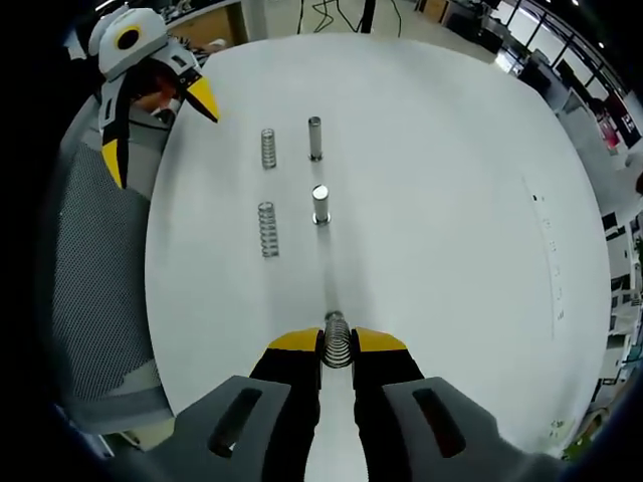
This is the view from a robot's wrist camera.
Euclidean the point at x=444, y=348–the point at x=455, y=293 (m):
0.06
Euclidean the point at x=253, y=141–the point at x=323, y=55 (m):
0.25
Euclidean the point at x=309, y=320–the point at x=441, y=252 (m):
0.15
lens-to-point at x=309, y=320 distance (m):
0.18
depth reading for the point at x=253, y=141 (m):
0.23
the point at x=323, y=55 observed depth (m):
0.30
